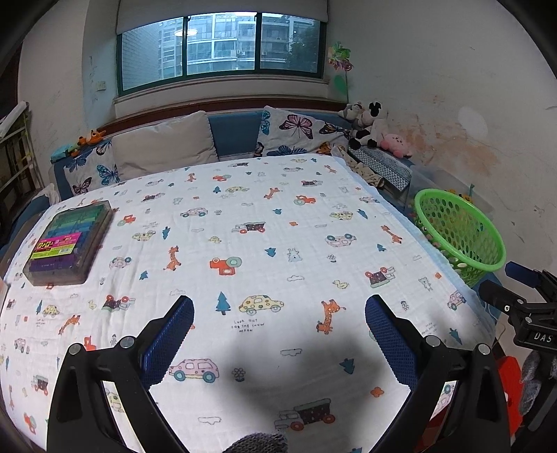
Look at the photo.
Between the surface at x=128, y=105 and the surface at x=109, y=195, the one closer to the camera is the surface at x=109, y=195.
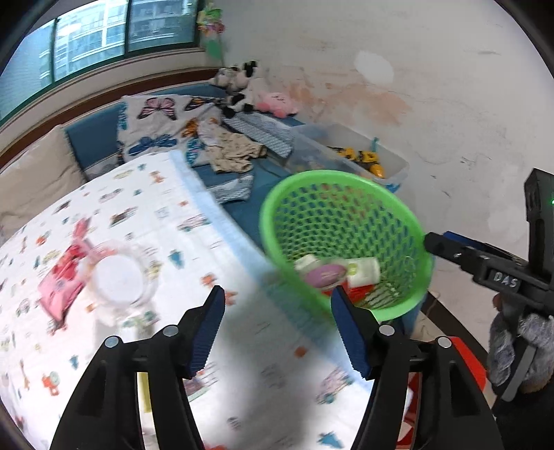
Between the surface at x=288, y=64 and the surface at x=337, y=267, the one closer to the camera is the surface at x=337, y=267.
